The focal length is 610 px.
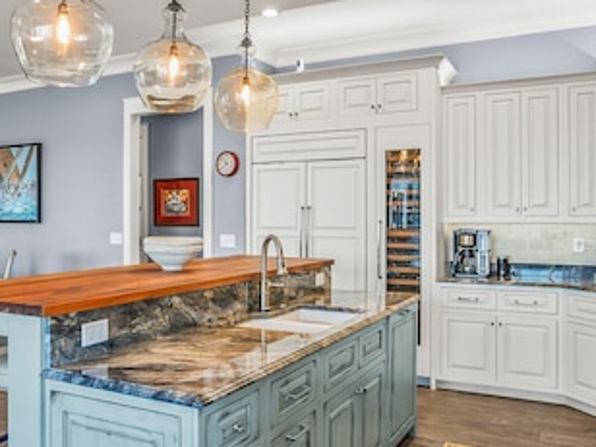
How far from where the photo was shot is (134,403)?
67.6 inches

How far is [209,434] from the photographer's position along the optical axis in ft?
5.52

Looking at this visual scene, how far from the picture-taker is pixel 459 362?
15.4ft

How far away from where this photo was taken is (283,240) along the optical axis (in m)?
5.19

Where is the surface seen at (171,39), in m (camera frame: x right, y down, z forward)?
(-0.63, -0.91, 2.97)

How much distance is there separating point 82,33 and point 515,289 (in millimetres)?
3444

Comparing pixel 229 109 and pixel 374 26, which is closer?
pixel 229 109

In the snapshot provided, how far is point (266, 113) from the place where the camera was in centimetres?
358

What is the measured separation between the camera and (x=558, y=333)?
4401 millimetres

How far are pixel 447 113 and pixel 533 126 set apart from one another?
623mm

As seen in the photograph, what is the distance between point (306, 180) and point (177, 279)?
2.69 m

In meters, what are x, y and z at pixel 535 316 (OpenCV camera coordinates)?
(1.67, 0.66, 4.46)

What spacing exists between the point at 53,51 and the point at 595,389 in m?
3.87

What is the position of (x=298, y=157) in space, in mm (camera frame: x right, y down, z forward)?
(0, -556, 5159)

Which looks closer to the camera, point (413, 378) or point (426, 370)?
point (413, 378)

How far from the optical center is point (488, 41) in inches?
197

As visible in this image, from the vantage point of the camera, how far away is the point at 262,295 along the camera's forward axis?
3.00m

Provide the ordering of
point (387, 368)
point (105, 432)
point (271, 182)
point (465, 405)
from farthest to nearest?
point (271, 182) → point (465, 405) → point (387, 368) → point (105, 432)

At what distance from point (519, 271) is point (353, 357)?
8.96 ft

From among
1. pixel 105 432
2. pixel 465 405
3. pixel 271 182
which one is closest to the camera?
pixel 105 432

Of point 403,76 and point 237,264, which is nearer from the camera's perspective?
point 237,264

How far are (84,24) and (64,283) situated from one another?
104 centimetres

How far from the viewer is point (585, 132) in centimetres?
446
